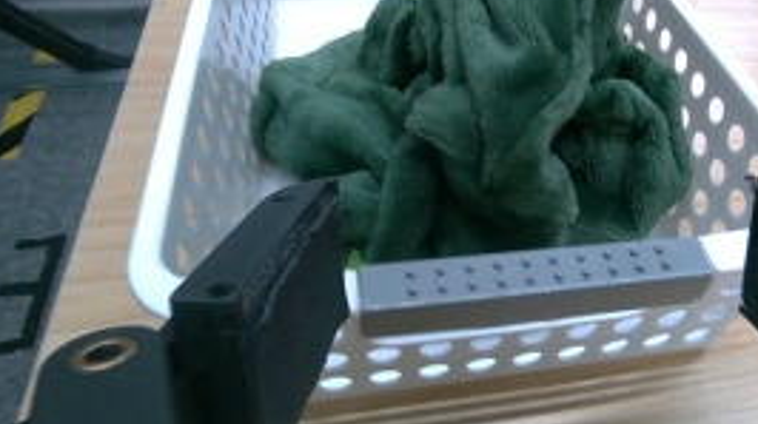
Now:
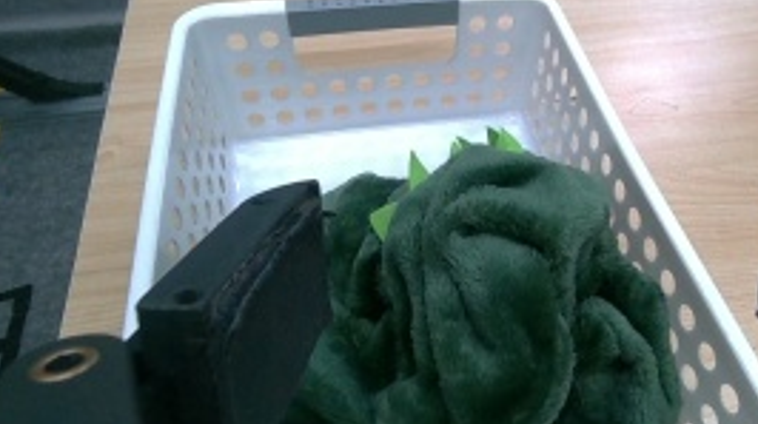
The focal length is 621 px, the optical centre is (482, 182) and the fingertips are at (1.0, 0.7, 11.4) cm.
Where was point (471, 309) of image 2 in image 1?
[497, 12]
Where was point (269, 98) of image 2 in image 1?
out of view
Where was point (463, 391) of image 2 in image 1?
[487, 71]
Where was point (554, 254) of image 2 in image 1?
out of view
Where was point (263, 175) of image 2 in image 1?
[302, 35]
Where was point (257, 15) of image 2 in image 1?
out of view
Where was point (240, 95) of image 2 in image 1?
out of view
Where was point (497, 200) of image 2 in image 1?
out of view
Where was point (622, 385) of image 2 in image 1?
[635, 151]
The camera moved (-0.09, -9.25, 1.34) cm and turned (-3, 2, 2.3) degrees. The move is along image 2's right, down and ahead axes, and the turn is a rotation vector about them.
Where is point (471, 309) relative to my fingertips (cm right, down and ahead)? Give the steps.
In image 1: (497, 12)
Lens distortion: small
With the camera's turn undone = (497, 12) rotated by (3, -2, -2.3) degrees = (468, -24)
Shift in y = -24 - 309 = -333 px
Pixels from centre = -24 - 182 = -206 px
Depth = (focal length · move down - pixels from centre · move ahead) / shift = (621 · (-9.25) - (-206) · 1.34) / (-333) = (-5744.25 - (-276.04)) / (-333) = -5468.21 / (-333) = 16.4 cm
Right of the camera = (x - centre x) · depth / focal length = (471 - 482) · 16.4 / 621 = -0.3 cm
Down from the camera = (y - centre y) · depth / focal length = (309 - 182) · 16.4 / 621 = 3.4 cm
From the fingertips = (right, down, depth) - fingertips = (-0.3, 3.4, 16.4) - (1.0, 0.7, 11.4) = (-1.3, 2.7, 5.0) cm
Between the fingers? no
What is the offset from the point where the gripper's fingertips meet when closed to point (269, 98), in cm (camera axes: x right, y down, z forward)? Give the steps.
In image 1: out of view, so can't triangulate
Depth by eye ≈ 30.1 cm
Right of the camera = (x - centre x) · depth / focal length = (269 - 482) · 30.1 / 621 = -10.3 cm
Down from the camera = (y - centre y) · depth / focal length = (98 - 182) · 30.1 / 621 = -4.1 cm
From the fingertips = (right, down, depth) - fingertips = (-10.3, -4.1, 30.1) - (1.0, 0.7, 11.4) = (-11.3, -4.8, 18.7) cm
Between the fingers? no
